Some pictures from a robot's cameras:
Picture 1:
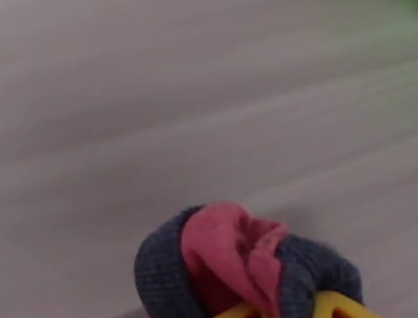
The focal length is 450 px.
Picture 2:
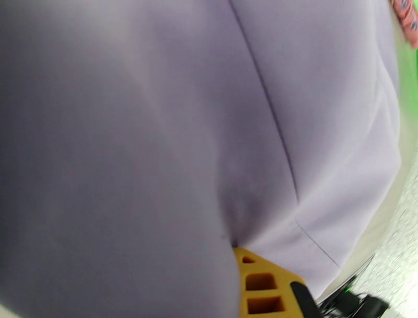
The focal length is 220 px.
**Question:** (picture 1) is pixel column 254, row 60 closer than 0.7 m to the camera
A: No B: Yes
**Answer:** B

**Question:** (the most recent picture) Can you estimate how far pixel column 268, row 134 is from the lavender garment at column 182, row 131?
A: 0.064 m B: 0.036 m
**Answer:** B

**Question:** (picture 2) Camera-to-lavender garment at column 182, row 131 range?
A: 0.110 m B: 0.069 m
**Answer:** B

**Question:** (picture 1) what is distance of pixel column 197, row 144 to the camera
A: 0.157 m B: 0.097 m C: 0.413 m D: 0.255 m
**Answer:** D

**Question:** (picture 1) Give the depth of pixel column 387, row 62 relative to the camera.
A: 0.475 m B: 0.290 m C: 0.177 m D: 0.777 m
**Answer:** B

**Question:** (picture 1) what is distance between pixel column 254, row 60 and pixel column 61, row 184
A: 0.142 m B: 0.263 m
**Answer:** A

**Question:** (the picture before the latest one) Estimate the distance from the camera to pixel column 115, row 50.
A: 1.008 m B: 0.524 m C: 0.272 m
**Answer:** C

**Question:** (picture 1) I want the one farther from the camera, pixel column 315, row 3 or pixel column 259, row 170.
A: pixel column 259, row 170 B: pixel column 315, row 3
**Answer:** B

